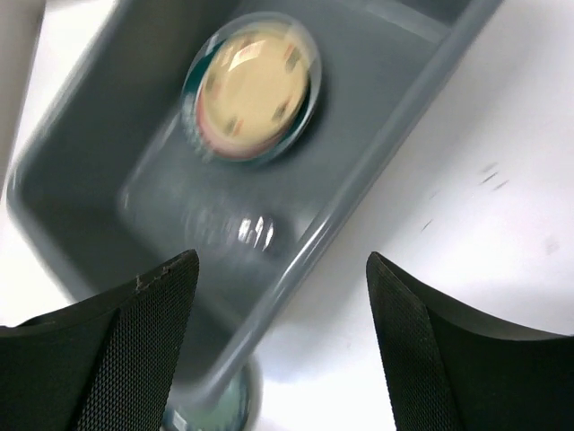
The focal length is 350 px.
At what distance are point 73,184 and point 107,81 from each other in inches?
5.77

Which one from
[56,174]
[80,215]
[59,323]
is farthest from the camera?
[80,215]

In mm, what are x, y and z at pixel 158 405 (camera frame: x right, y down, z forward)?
(-43, 60, 109)

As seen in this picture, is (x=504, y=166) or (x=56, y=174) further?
(x=56, y=174)

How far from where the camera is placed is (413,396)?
9.0 cm

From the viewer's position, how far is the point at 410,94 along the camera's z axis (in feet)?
0.91

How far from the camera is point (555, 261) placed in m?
0.34

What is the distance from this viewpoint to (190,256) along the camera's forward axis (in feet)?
0.46

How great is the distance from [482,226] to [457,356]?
1.146 feet

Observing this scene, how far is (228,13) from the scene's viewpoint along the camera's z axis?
1.651 ft

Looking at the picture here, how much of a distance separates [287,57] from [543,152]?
0.31 metres

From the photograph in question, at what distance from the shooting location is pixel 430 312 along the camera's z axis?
83mm

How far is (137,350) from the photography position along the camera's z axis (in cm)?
9.4

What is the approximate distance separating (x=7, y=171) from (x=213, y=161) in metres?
0.50

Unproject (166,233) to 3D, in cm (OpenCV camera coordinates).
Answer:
(-18.6, 3.0, 50.9)

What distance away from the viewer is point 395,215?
40.4 centimetres

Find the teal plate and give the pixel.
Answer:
(215, 409)

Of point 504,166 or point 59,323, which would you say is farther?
point 504,166
